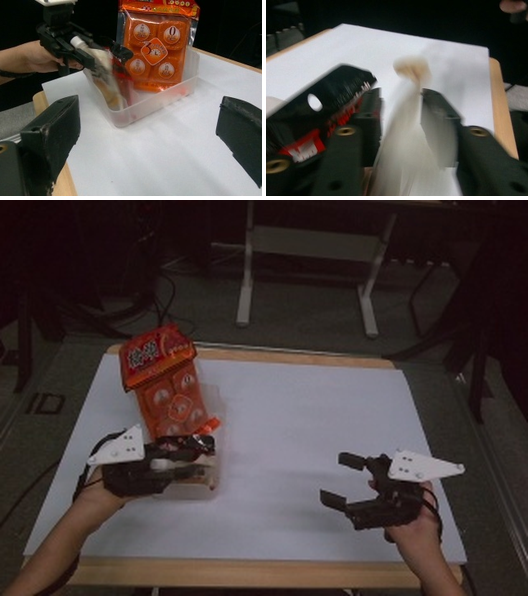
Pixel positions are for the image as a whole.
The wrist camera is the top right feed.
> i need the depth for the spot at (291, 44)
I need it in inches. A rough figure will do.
77 inches
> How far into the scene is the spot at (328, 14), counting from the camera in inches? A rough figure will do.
54 inches
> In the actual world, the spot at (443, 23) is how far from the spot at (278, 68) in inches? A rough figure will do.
38 inches
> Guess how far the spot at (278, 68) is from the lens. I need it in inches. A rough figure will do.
15 inches
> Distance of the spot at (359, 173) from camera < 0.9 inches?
no
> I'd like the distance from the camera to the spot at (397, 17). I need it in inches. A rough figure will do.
46 inches
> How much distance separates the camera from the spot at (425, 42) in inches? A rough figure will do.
22 inches
